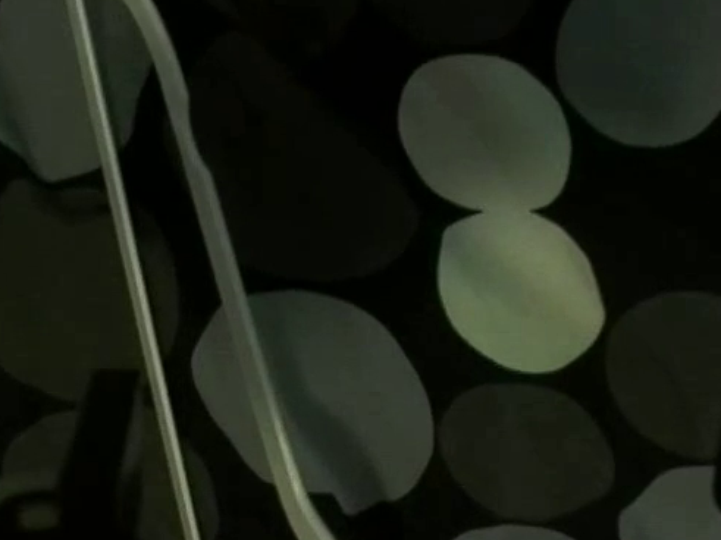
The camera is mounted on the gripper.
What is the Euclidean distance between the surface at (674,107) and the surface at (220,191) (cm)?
13.8
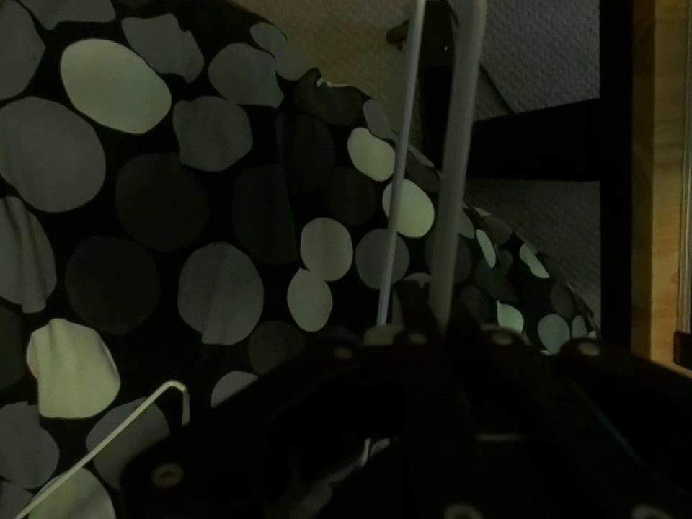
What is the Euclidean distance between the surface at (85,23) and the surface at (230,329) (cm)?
28.3
